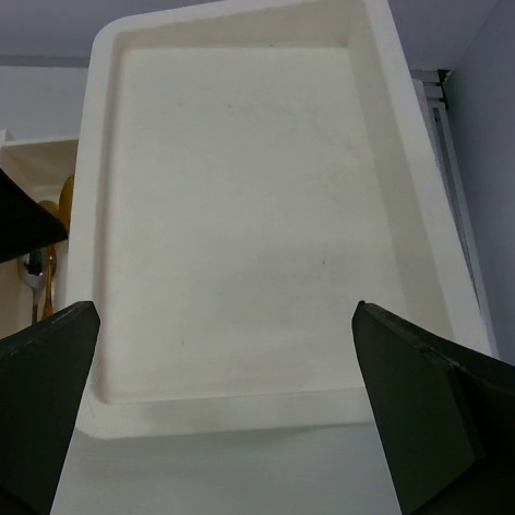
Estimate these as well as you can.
Q1. sideways offset the wide shallow white plastic drawer at 261,192 vs gripper
[A] 22 millimetres right
[B] 22 millimetres left
A1. A

Q2. What's the remaining forward stroke to the wide shallow white plastic drawer at 261,192?
[A] 111 millimetres
[B] 612 millimetres
[C] 346 millimetres
[D] 196 millimetres
A2. A

